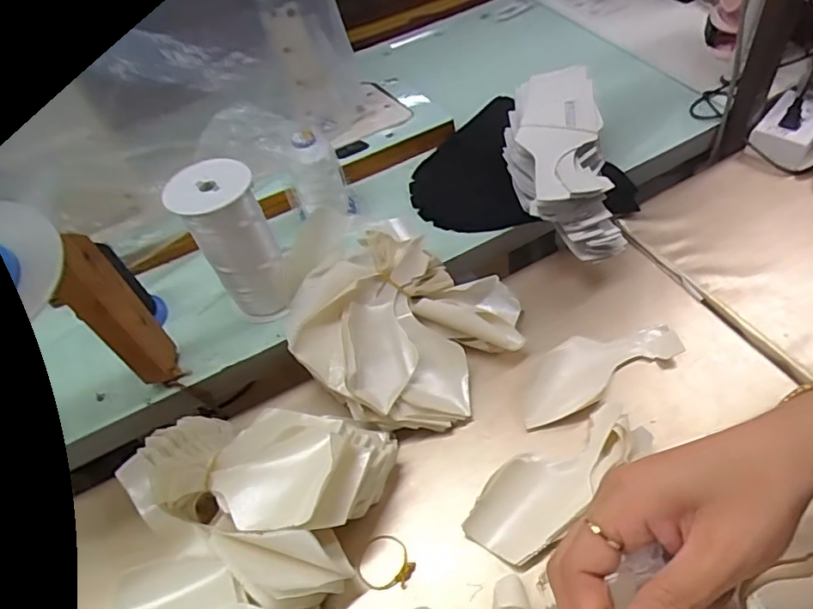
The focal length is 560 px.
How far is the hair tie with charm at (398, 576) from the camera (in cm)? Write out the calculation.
Edges: (355, 567), (416, 567)
Actual size ≈ 5.2 cm
Size in pixels = 416 - 355 = 61 px
Distance from the camera = focal length * actual size / size in pixels = 560 * 5.2 / 61 = 47.7 cm
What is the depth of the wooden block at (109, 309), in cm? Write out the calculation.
Edges: (63, 258), (181, 376)
Actual size ≈ 15.4 cm
Size in pixels = sqrt((181 - 63)^2 + (376 - 258)^2) = 167 px
Distance from the camera = focal length * actual size / size in pixels = 560 * 15.4 / 167 = 51.6 cm
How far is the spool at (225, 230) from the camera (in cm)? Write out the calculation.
Edges: (180, 170), (284, 311)
Actual size ≈ 18.2 cm
Size in pixels = sqrt((284 - 180)^2 + (311 - 170)^2) = 175 px
Distance from the camera = focal length * actual size / size in pixels = 560 * 18.2 / 175 = 58.2 cm
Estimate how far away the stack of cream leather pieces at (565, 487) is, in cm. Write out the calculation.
Edges: (481, 546), (622, 408)
Actual size ≈ 18.0 cm
Size in pixels = sqrt((622 - 481)^2 + (546 - 408)^2) = 197 px
Distance from the camera = focal length * actual size / size in pixels = 560 * 18.0 / 197 = 51.2 cm
